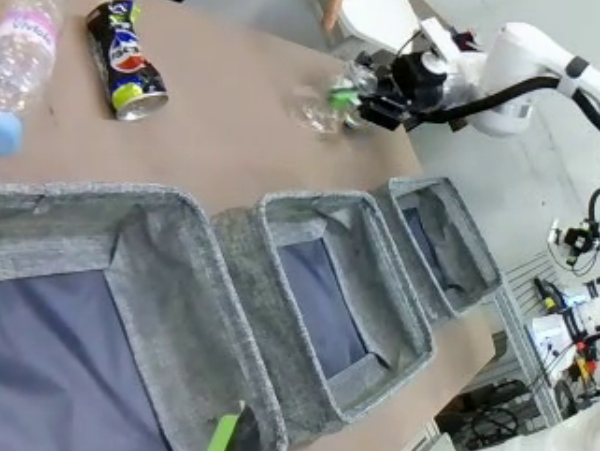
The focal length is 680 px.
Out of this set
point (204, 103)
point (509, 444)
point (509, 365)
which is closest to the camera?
point (204, 103)

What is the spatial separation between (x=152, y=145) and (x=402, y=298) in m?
0.362

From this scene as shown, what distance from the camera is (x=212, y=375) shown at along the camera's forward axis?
521 mm

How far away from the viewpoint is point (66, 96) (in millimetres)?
571

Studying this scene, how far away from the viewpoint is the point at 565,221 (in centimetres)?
365.2

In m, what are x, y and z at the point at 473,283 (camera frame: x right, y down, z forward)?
(0.299, 0.100, 1.140)

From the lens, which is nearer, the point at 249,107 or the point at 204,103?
the point at 204,103

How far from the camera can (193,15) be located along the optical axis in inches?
31.84

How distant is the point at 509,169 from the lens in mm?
3816

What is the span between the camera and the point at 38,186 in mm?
384

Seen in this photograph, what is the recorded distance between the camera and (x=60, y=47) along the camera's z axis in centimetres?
58.5

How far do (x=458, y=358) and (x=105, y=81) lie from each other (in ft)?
2.367

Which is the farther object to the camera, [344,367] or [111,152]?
[344,367]

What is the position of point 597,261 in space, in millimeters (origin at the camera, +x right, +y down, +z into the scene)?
(993, 117, 2120)

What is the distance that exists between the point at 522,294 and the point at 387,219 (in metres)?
1.588

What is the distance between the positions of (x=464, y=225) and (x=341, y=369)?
1.582 feet

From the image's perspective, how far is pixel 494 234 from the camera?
3.882 m

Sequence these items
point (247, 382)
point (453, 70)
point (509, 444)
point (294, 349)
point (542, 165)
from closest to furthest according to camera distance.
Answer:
point (247, 382)
point (294, 349)
point (453, 70)
point (509, 444)
point (542, 165)

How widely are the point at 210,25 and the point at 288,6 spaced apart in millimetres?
1959

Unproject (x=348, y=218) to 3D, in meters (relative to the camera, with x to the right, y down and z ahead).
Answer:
(0.060, -0.009, 0.843)

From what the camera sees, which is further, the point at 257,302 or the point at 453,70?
the point at 453,70

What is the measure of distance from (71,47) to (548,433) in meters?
0.898

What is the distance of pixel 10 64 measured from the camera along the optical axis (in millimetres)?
473
